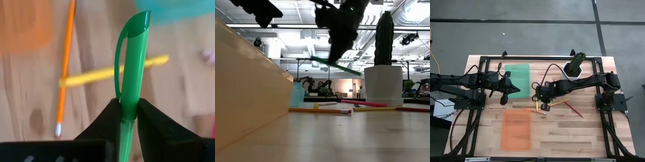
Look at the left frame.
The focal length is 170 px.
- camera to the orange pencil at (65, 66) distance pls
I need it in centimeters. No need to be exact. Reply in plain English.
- 21cm or so.
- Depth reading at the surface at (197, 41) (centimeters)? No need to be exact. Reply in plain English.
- Roughly 22cm from the viewpoint.
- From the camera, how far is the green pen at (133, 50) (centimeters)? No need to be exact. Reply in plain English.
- Its depth is about 9cm.
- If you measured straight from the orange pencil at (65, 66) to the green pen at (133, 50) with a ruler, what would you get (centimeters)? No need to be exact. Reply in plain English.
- My estimate is 14cm.
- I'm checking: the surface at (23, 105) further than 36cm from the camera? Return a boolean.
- false
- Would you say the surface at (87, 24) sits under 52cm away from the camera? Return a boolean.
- true
